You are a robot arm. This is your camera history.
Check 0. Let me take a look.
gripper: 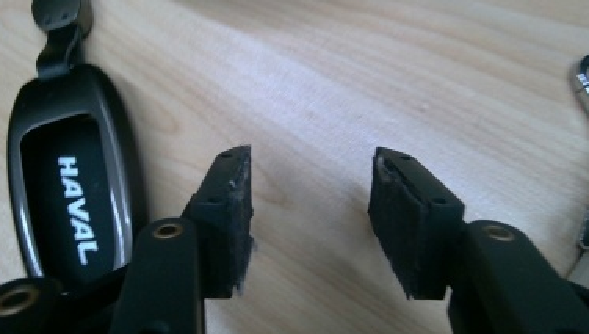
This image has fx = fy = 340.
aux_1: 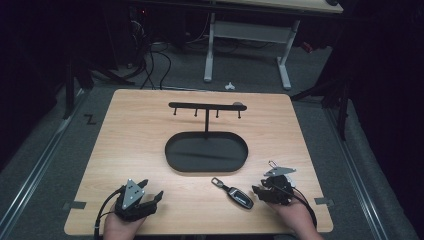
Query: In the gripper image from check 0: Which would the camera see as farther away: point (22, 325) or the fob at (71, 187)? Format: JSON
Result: {"answer": "fob at (71, 187)"}
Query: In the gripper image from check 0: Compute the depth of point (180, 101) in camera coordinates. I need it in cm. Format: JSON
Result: {"answer_cm": 12.7}
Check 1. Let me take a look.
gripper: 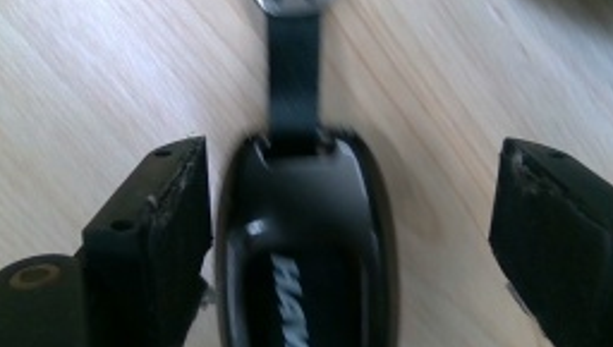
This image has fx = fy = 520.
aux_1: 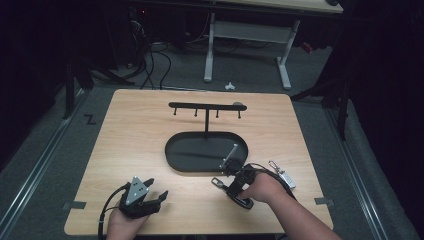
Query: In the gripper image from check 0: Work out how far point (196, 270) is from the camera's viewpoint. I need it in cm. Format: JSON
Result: {"answer_cm": 5.7}
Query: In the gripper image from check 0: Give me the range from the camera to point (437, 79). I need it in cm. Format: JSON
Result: {"answer_cm": 12.8}
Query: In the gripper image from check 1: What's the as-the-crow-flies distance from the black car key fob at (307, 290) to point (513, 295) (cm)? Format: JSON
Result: {"answer_cm": 5.3}
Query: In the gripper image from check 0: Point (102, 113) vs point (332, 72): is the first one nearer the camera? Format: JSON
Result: {"answer": true}
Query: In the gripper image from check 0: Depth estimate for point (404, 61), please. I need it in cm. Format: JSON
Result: {"answer_cm": 13.0}
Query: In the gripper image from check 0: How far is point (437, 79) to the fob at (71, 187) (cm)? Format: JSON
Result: {"answer_cm": 13.2}
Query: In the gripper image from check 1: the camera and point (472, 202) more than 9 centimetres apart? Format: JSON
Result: {"answer": true}
